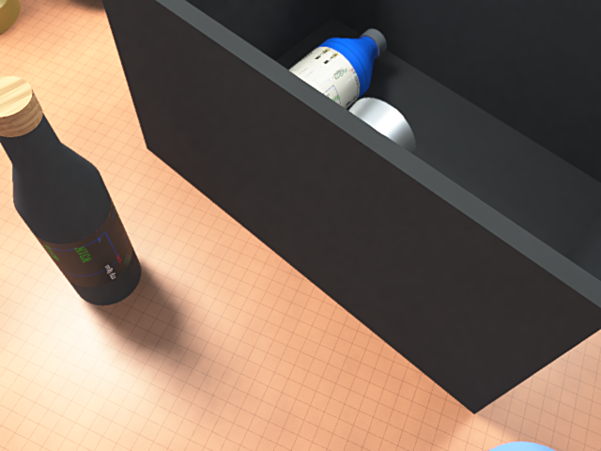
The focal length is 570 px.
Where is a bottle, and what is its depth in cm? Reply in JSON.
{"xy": [65, 201], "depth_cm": 36.8}
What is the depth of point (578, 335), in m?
0.303
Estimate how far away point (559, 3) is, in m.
0.491
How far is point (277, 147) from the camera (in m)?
0.391
